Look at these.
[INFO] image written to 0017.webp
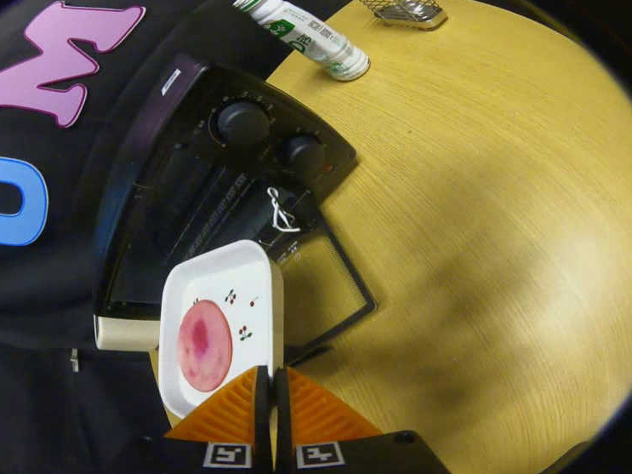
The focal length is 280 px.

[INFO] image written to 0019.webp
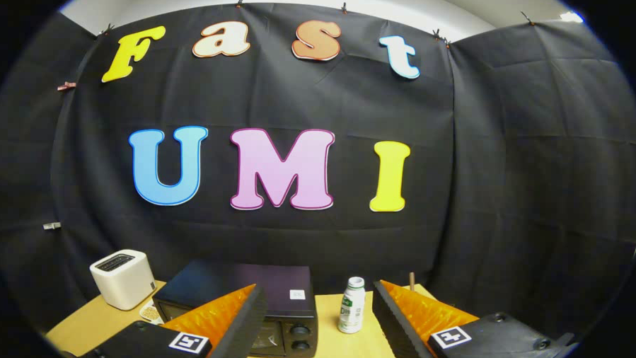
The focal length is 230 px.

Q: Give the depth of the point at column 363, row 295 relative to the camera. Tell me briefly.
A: The point at column 363, row 295 sits about 49 cm away.
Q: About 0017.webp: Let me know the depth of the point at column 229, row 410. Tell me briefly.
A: Approximately 9 cm.
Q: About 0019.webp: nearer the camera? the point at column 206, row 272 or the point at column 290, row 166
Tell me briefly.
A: That's the point at column 206, row 272.
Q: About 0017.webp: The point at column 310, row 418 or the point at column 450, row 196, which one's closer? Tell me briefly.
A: That's the point at column 310, row 418.
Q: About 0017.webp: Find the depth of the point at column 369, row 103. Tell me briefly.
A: 29 cm.
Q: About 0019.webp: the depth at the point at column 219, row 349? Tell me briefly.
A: Its depth is about 6 cm.
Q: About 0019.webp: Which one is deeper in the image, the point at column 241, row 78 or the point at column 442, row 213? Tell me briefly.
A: The point at column 442, row 213, I'd say.
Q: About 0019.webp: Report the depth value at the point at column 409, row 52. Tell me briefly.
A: It's about 101 cm away.
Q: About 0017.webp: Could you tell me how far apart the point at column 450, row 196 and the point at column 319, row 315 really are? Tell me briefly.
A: About 19 cm apart.
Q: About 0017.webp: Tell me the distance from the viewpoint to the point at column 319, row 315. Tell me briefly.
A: About 28 cm.
